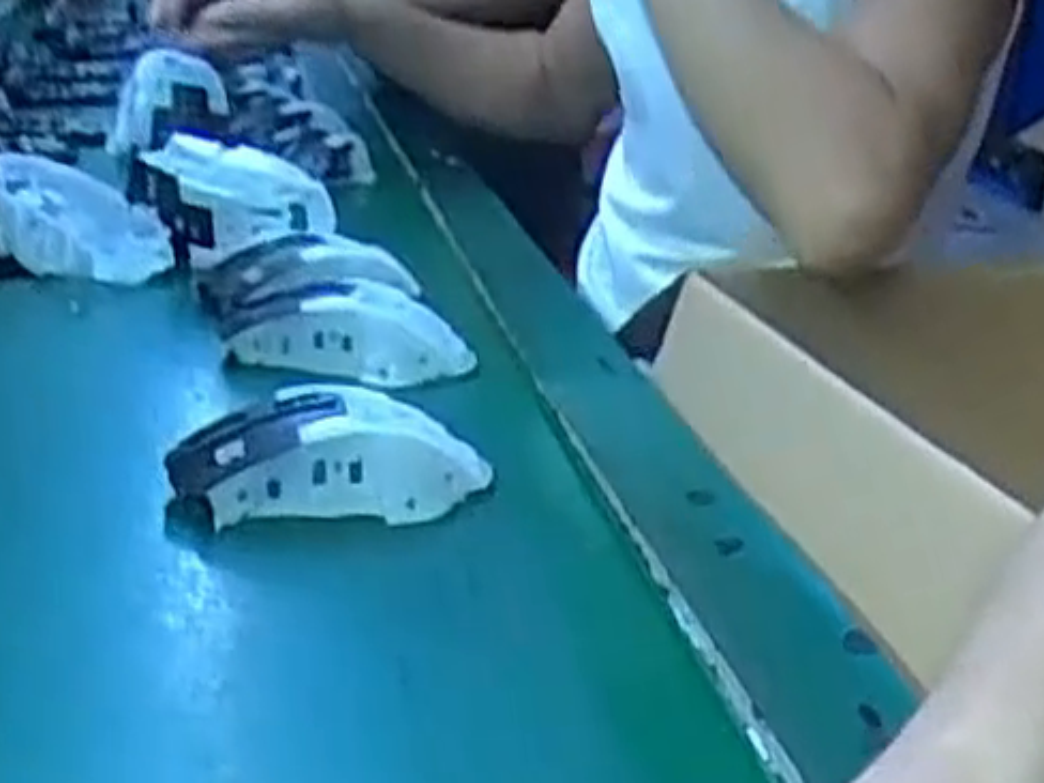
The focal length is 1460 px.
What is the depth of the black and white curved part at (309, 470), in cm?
53.7
